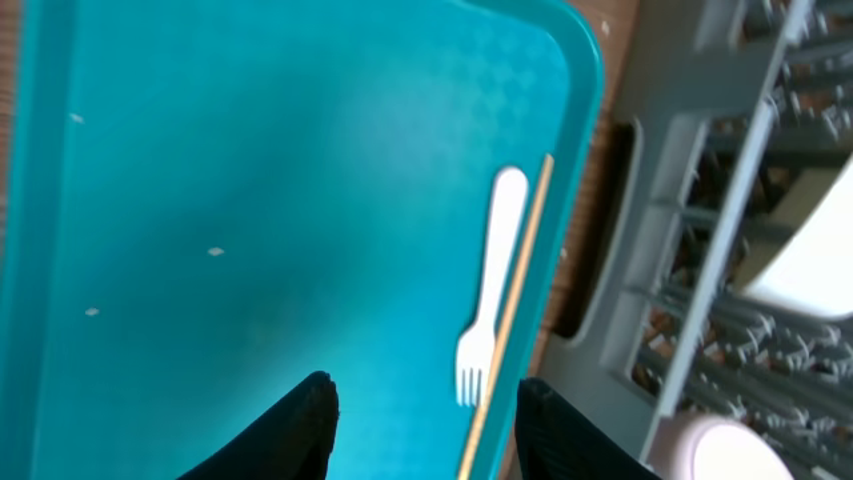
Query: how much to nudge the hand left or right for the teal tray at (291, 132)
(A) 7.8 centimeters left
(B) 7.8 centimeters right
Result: A
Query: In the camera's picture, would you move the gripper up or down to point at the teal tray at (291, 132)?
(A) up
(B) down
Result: A
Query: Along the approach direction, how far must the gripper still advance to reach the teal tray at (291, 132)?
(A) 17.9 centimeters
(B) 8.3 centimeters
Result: A
